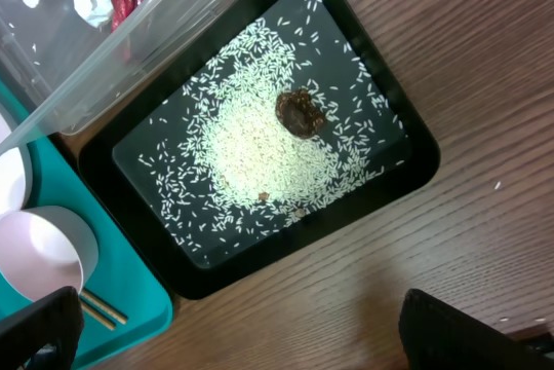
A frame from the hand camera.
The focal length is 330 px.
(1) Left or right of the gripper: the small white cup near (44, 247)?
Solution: Confirmed: left.
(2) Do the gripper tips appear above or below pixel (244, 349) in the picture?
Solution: In the picture, the gripper tips are above pixel (244, 349).
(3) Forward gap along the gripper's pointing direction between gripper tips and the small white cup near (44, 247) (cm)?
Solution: It's 26.2 cm.
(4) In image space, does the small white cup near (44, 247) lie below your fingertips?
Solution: No.
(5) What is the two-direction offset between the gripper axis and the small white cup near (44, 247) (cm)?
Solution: Shift 24.0 cm to the left and 16.7 cm down.
